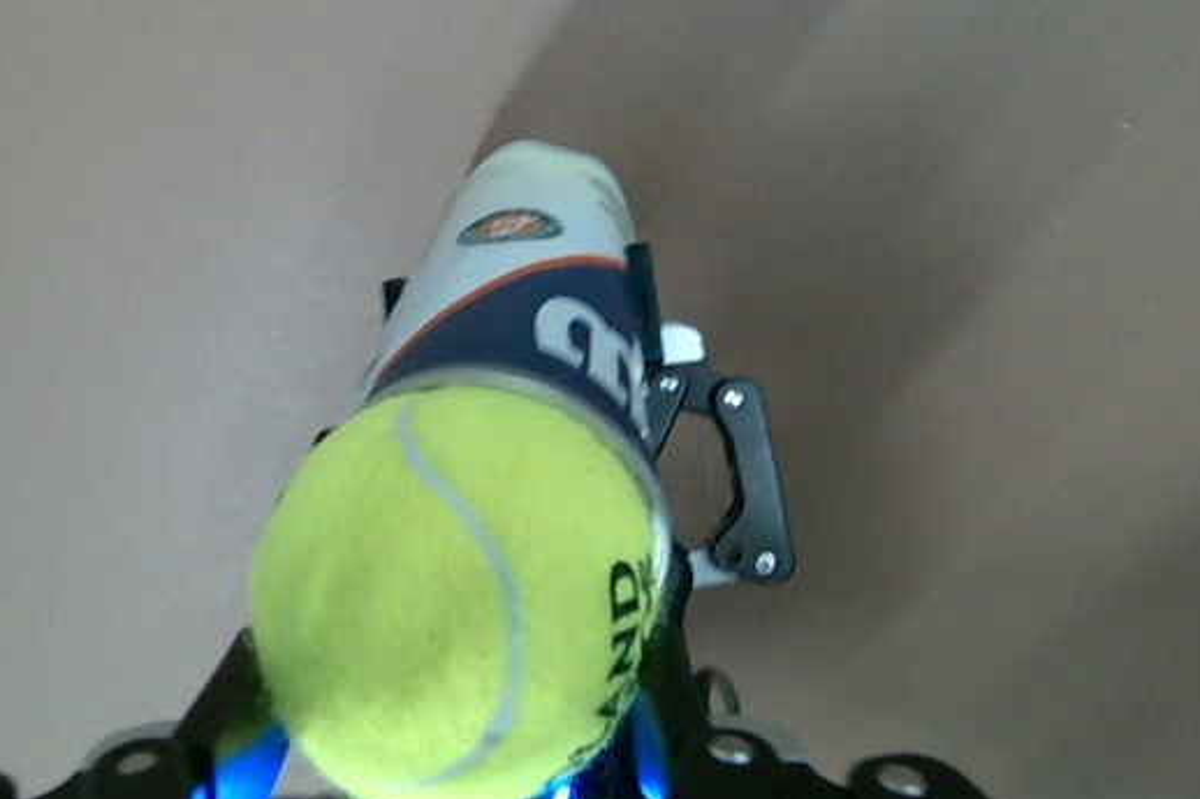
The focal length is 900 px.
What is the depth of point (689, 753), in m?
0.113
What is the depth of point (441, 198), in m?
0.366
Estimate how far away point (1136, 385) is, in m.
0.386
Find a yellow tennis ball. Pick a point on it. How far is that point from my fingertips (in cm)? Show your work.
Where the fingertips would meet: at (458, 661), depth: about 16.4 cm
Yellow tennis ball: at (452, 580), depth: about 13.3 cm
Forward = object depth - fingertip depth = 13.3 - 16.4 = -3.1 cm
Right of the fingertips: about 0.1 cm
Down from the fingertips: about -2.3 cm
Straight-line distance = sqrt(forward^2 + right^2 + down^2) = sqrt((-3.1)^2 + 0.1^2 + (-2.3)^2) = 3.9 cm
